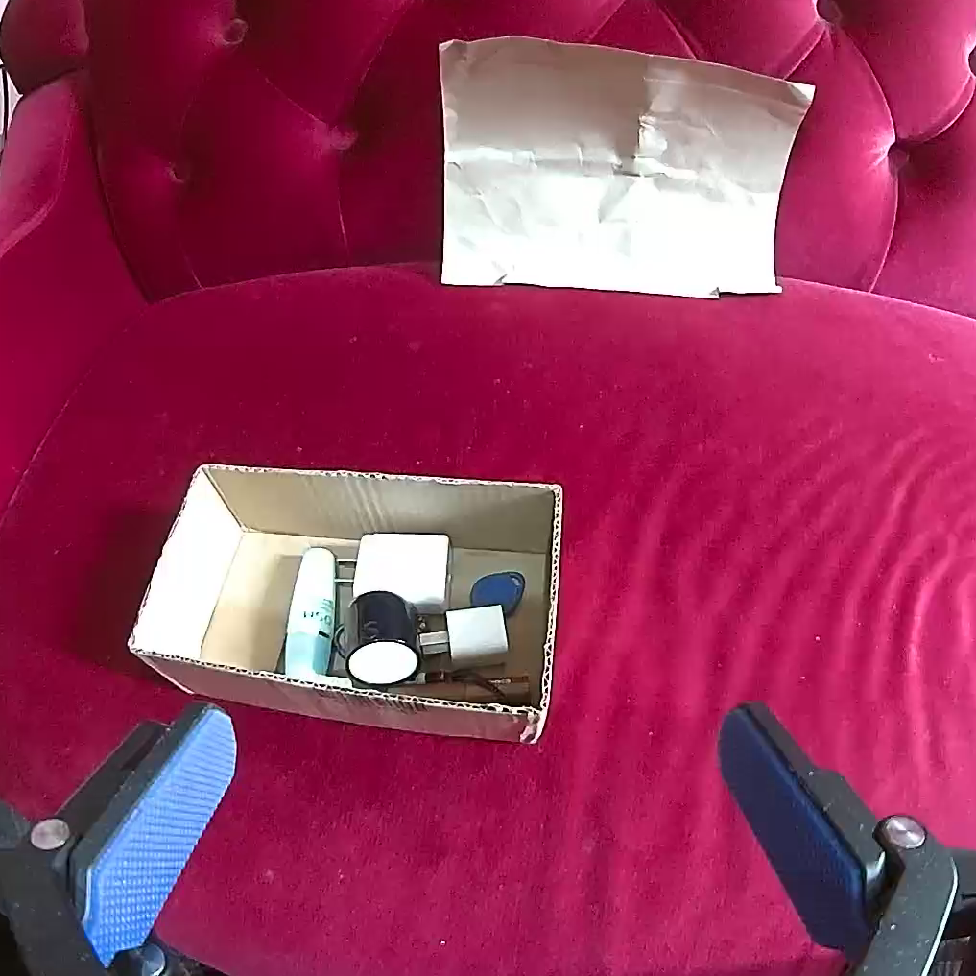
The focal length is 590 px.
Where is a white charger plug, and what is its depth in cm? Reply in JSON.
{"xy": [400, 566], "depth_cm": 31.5}
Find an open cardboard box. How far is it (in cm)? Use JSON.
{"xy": [185, 577], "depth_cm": 30.4}
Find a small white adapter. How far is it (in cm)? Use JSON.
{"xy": [478, 633], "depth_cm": 28.9}
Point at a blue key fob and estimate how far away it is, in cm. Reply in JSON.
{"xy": [499, 584], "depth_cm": 32.7}
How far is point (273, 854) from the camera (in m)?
0.267
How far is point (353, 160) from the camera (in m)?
0.452
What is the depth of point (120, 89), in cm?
38.2
